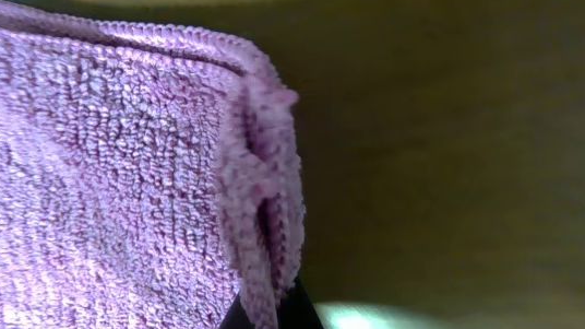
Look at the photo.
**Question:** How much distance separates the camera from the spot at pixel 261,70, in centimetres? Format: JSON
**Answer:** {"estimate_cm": 8.0}

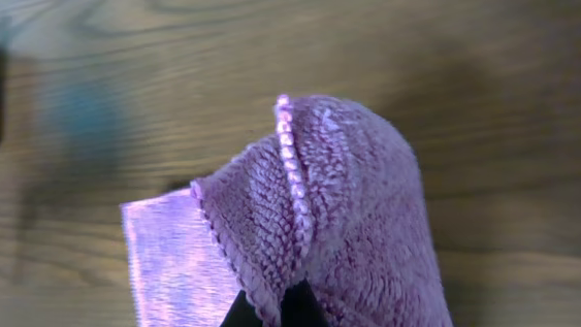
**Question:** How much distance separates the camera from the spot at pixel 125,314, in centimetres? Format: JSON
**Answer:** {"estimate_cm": 23.1}

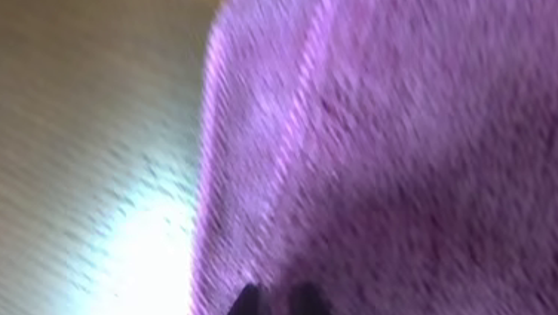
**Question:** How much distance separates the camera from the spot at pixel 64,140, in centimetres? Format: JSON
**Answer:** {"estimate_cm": 14.7}

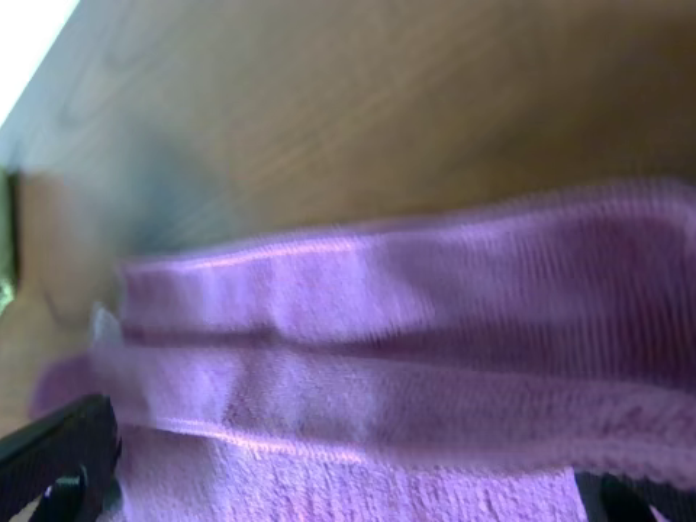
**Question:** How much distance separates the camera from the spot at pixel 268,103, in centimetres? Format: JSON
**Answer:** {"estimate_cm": 20.5}

